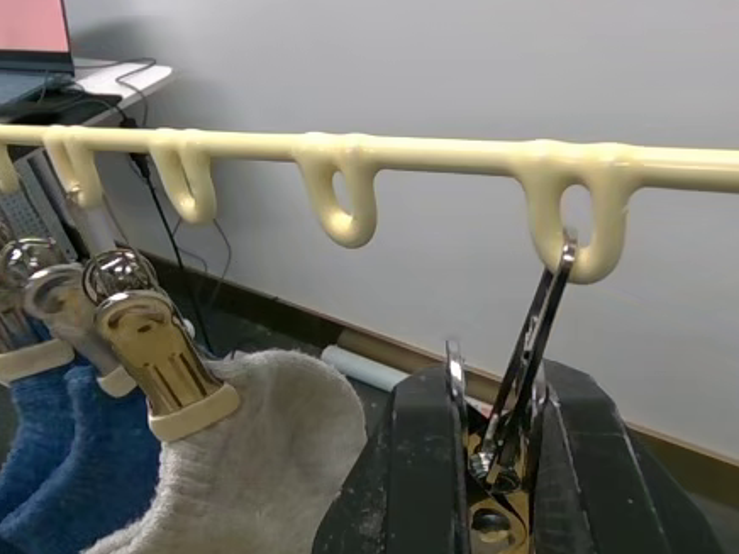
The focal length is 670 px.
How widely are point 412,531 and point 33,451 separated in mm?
165

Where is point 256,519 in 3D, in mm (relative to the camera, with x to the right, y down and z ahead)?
(-27, 59, 161)

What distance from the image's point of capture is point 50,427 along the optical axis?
0.192m

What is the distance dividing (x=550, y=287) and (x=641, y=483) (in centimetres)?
3.4

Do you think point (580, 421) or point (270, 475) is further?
point (270, 475)

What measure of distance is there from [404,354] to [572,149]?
3.805 ft

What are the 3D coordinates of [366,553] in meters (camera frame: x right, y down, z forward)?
(0.000, 0.027, 0.063)

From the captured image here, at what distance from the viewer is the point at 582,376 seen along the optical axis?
8.5 cm

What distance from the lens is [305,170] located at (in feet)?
0.346

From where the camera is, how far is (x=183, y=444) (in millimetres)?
148

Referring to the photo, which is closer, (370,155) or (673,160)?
(673,160)

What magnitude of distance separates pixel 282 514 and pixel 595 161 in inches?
4.83

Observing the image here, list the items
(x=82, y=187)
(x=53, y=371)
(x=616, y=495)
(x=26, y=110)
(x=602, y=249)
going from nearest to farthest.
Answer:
(x=616, y=495), (x=602, y=249), (x=82, y=187), (x=53, y=371), (x=26, y=110)

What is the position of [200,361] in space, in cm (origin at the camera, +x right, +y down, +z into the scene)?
(-3.7, 1.9, 14.8)

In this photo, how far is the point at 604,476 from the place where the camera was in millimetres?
68

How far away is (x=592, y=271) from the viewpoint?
91 millimetres

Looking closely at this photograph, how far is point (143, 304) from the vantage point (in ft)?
0.465

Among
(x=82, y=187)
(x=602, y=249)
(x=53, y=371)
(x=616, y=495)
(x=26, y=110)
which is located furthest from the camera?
(x=26, y=110)

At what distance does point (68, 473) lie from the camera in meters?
0.180

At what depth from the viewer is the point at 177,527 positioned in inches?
5.83

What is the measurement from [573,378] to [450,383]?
16 mm

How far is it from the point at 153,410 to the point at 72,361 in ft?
0.175

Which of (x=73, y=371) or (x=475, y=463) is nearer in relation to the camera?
(x=475, y=463)
